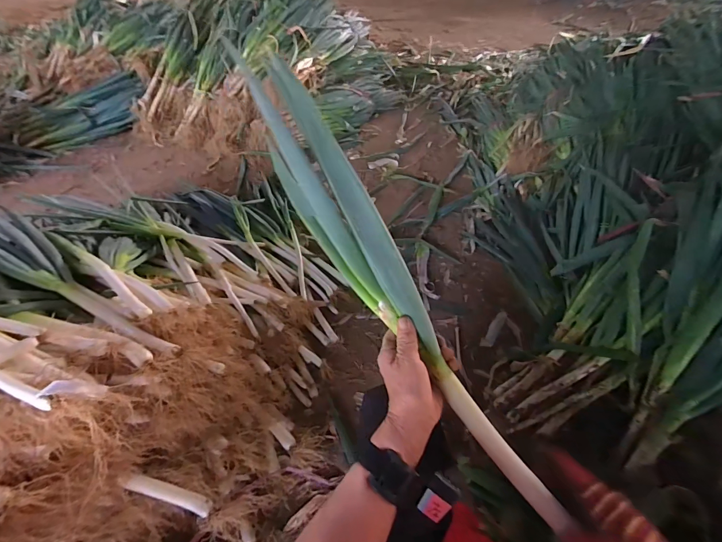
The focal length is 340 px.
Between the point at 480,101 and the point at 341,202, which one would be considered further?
the point at 480,101

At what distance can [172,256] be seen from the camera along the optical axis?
1043 mm

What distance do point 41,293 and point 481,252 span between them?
3.779 feet

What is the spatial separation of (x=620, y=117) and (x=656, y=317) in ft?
2.102

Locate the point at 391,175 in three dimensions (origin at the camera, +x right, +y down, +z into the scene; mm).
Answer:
(138, -425, 1507)

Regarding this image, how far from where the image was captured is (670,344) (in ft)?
2.164

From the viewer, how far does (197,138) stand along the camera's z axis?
1806 millimetres

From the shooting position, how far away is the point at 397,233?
127.5cm

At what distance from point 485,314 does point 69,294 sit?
1011 millimetres

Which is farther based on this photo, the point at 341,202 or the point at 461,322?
the point at 461,322

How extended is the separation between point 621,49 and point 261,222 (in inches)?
53.64

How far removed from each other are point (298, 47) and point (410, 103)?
658mm

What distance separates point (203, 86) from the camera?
1833mm

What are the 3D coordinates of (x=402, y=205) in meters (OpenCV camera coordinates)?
(0.168, -0.261, 1.358)

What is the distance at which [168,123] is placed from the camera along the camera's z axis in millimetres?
1922

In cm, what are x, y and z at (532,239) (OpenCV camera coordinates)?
(55.1, -10.3, 107.9)

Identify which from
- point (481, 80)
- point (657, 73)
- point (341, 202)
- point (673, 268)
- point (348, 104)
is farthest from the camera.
point (481, 80)

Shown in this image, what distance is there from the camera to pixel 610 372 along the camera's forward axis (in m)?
0.713

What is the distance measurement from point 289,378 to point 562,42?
150.8cm

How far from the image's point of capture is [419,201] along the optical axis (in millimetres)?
1368

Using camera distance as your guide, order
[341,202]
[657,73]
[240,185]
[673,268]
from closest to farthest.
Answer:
[341,202]
[673,268]
[657,73]
[240,185]

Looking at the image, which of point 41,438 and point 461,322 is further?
point 461,322

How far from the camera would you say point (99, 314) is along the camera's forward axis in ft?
2.425
